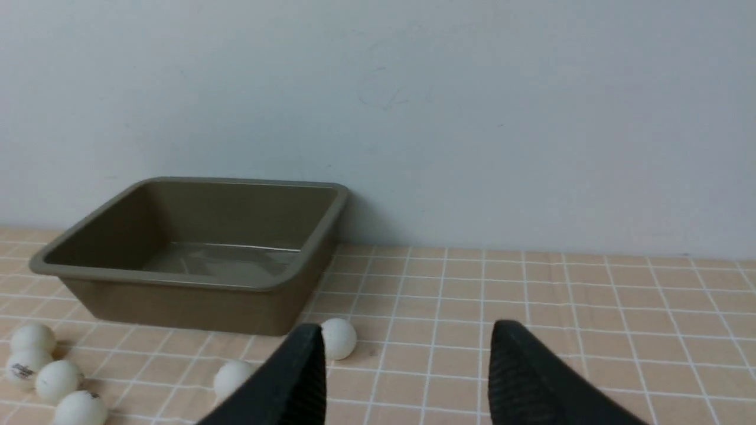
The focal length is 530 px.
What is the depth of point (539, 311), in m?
0.57
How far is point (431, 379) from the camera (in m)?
0.50
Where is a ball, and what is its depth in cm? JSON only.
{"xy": [338, 338], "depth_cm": 51.2}
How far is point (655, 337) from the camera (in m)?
0.53
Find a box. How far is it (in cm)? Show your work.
Position in the image: (189, 306)
Opposite edges: (45, 246), (329, 260)
Span in pixels = √((329 - 45)² + (260 - 246)²) = 284 px
Physical span ≈ 31.3 cm
Depth = focal length · physical span / span in pixels = 530 · 31.3 / 284 = 58.4 cm
